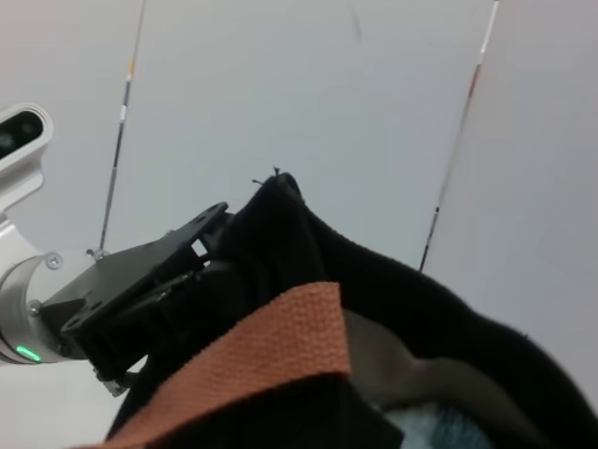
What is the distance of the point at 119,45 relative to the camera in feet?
2.549

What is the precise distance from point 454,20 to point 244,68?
24.6 cm

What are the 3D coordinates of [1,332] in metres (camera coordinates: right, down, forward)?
(-0.143, 0.052, 0.349)

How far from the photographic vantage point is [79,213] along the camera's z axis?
32.19 inches

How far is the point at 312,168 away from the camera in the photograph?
0.852m

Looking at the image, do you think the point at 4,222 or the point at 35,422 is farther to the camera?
the point at 35,422

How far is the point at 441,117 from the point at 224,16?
0.277 m

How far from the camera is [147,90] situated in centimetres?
79.4

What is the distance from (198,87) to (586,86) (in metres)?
0.453

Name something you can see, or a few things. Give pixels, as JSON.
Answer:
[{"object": "bag", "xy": [287, 247]}]

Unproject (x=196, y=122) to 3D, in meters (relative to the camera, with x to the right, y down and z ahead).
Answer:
(-0.115, -0.115, 0.813)

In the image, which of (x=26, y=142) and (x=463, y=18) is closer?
(x=26, y=142)

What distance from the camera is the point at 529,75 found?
0.854m

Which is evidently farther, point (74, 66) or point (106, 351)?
point (74, 66)

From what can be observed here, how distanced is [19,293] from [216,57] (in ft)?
1.692

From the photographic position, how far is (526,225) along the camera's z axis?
0.907 m

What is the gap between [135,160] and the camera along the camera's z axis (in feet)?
2.664

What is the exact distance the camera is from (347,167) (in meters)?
0.859
